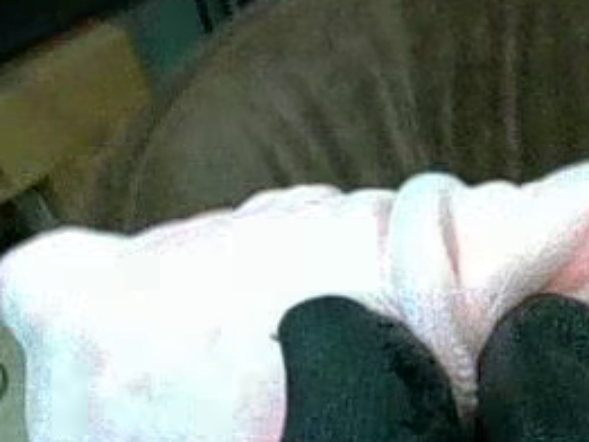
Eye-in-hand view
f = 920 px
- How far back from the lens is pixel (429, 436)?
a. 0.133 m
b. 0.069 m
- b.
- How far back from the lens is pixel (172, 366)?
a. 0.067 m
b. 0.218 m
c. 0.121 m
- c.
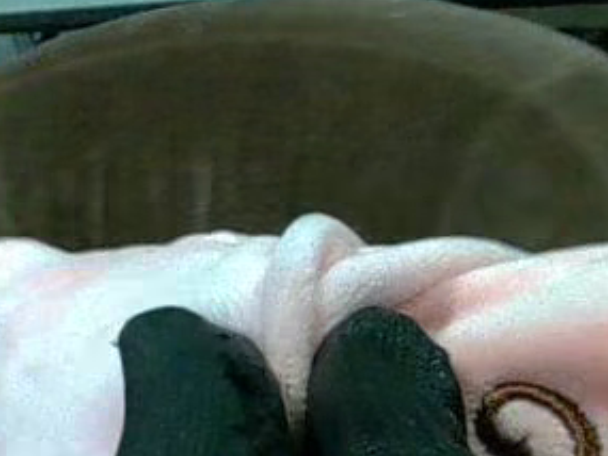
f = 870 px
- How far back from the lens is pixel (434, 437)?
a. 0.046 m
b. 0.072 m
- b.
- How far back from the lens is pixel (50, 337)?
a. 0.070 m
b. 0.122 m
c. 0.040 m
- b.
